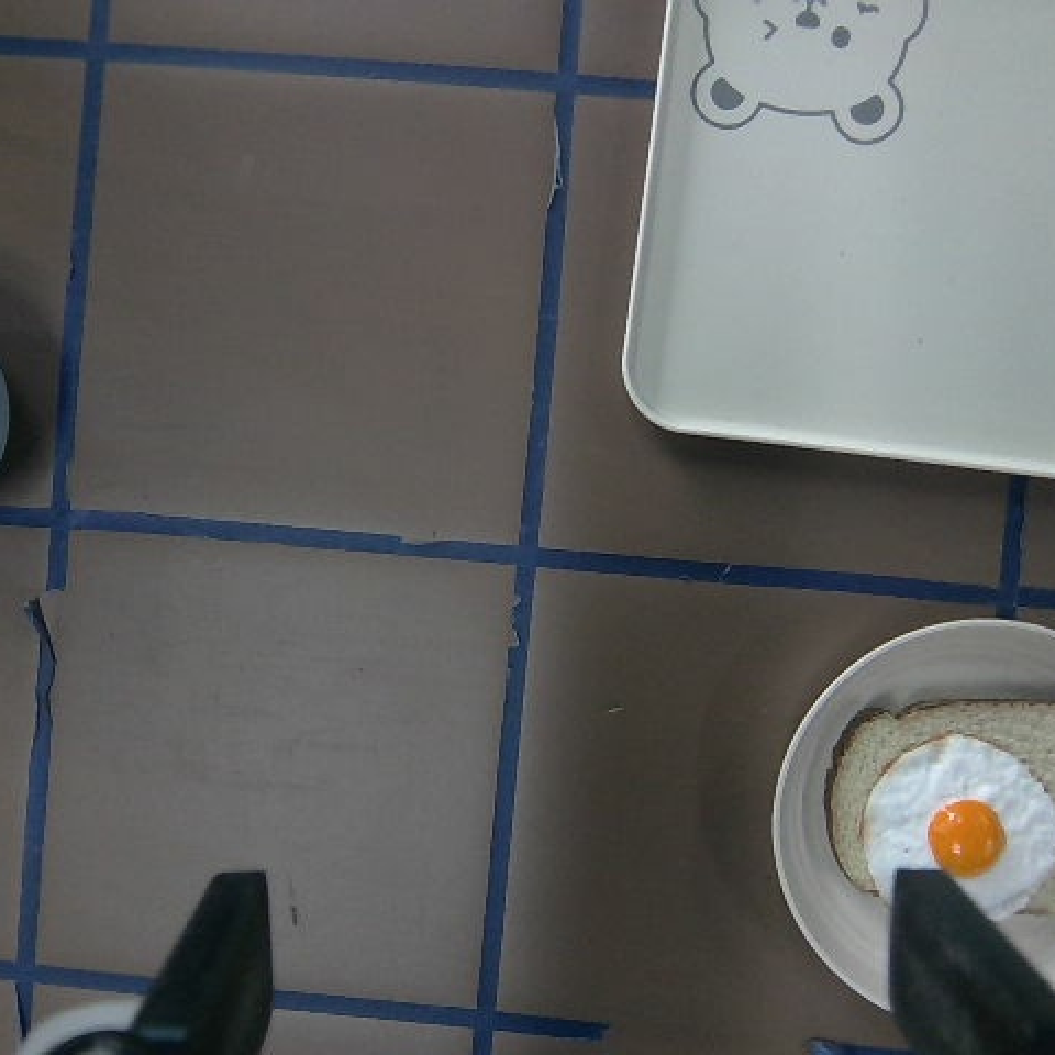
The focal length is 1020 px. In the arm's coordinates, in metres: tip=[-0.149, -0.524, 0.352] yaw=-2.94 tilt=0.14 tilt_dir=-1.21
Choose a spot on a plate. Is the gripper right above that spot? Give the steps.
Plate: pixel (972, 658)
Spot straight below the gripper: (539, 663)
Offset right in the picture ≈ 0.211 m
Offset up in the picture ≈ 0.000 m
Picture right, in the arm's axes = (cos(yaw), sin(yaw)) = (cos(-2.94), sin(-2.94)) = (-0.980, -0.200)
Picture up, in the arm's axes = (-sin(yaw), cos(yaw)) = (0.200, -0.980)
Move = offset right × picture right + offset up × picture up = 0.211 × (-0.980, -0.200) + 0.000 × (0.200, -0.980) = (-0.207, -0.042) m
Goal = tip + move = (-0.149, -0.524) + (-0.207, -0.042) = (-0.356, -0.566) m
Length of the move = √((-0.207)² + (-0.042)²) = 0.211 m
Lined up (within 0.02 m)? 0.211 ≥ 0.02, so no
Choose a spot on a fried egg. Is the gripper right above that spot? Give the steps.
Fried egg: pixel (957, 807)
Spot straight below the gripper: (539, 663)
Offset right in the picture ≈ 0.195 m
Offset up in the picture ≈ -0.068 m
Picture right, in the arm's axes = (cos(yaw), sin(yaw)) = (cos(-2.94), sin(-2.94)) = (-0.980, -0.200)
Picture up, in the arm's axes = (-sin(yaw), cos(yaw)) = (0.200, -0.980)
Move = offset right × picture right + offset up × picture up = 0.195 × (-0.980, -0.200) + (-0.068) × (0.200, -0.980) = (-0.205, 0.028) m
Goal = tip + move = (-0.149, -0.524) + (-0.205, 0.028) = (-0.354, -0.496) m
Length of the move = √((-0.205)² + 0.028²) = 0.207 m
Lined up (within 0.02 m)? 0.207 ≥ 0.02, so no
